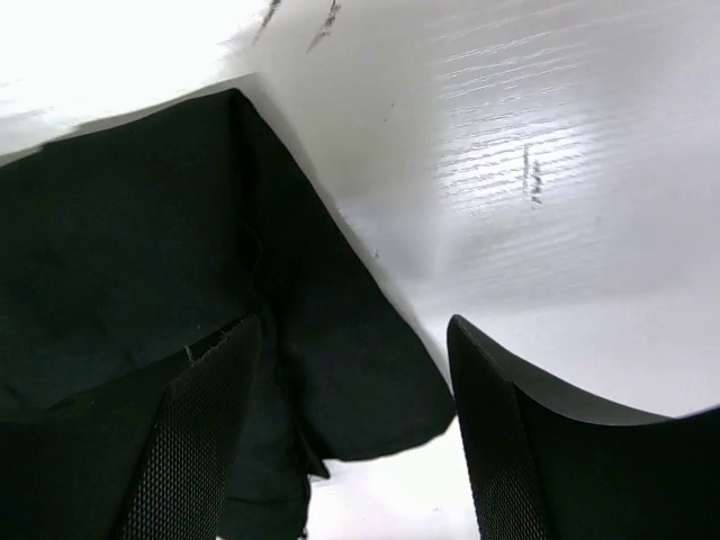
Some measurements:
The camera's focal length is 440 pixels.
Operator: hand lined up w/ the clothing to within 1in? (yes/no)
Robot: No.
